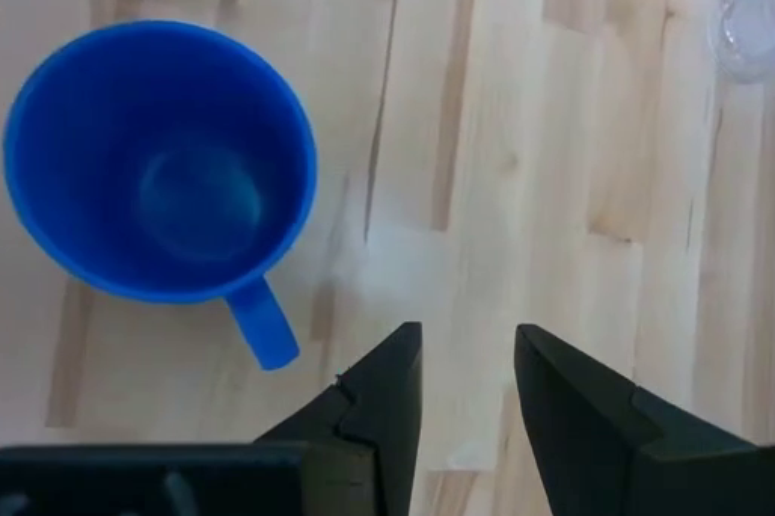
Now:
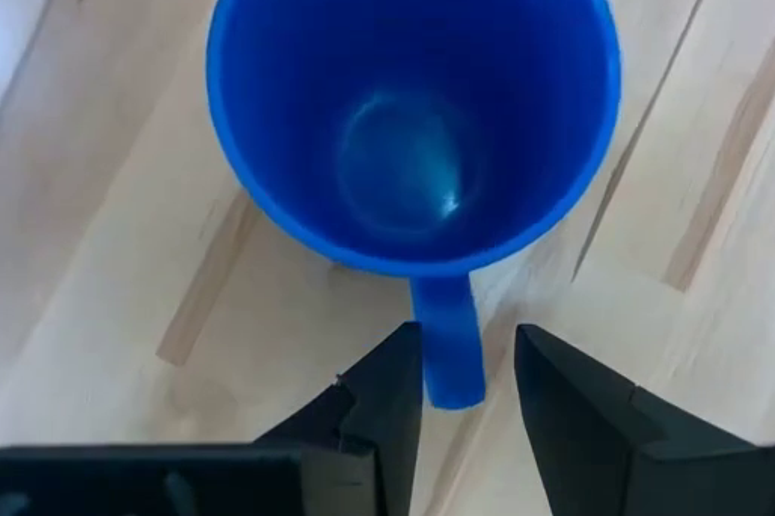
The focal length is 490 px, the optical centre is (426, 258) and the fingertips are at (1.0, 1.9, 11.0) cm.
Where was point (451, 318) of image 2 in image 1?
[262, 312]
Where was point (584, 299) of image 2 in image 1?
[380, 262]
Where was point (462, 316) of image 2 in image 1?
[268, 306]
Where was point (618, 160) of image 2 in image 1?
[371, 146]
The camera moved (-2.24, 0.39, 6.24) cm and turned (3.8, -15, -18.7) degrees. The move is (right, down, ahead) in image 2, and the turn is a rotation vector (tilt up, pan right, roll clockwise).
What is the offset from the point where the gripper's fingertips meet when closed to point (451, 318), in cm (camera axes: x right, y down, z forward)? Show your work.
In image 1: (262, 312)
Lens distortion: small
Corrected for the turn = (262, 312) rotated by (-3.8, 15, 18.7) degrees = (380, 308)
Disparity in x = 380 - 451 = -71 px
Pixels from centre = 380 - 426 = -46 px
Depth = (focal length * move right - pixels from centre * move ahead) / disparity = (490 * (-2.24) - (-46) * 6.24) / (-71) = (-1097.6 - (-287.04)) / (-71) = -810.56 / (-71) = 11.4 cm
Right of the camera = (x - centre x) * depth / focal length = (451 - 426) * 11.4 / 490 = 0.6 cm
Down from the camera = (y - centre y) * depth / focal length = (318 - 258) * 11.4 / 490 = 1.4 cm
Offset = (right, down, depth) - fingertips = (0.6, 1.4, 11.4) - (1.0, 1.9, 11.0) = (-0.4, -0.5, 0.4) cm
Between the fingers? maybe
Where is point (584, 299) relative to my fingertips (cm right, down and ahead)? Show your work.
In image 1: (380, 262)
Lens distortion: small
Corrected for the turn = (380, 262) rotated by (-3.8, 15, 18.7) degrees = (503, 300)
Disparity in x = 503 - 584 = -81 px
Pixels from centre = 503 - 426 = 77 px
Depth = (focal length * move right - pixels from centre * move ahead) / disparity = (490 * (-2.24) - 77 * 6.24) / (-81) = (-1097.6 - 480.48) / (-81) = -1578.08 / (-81) = 19.5 cm
Right of the camera = (x - centre x) * depth / focal length = (584 - 426) * 19.5 / 490 = 6.3 cm
Down from the camera = (y - centre y) * depth / focal length = (299 - 258) * 19.5 / 490 = 1.6 cm
Offset = (right, down, depth) - fingertips = (6.3, 1.6, 19.5) - (1.0, 1.9, 11.0) = (5.3, -0.3, 8.5) cm
Between the fingers? no
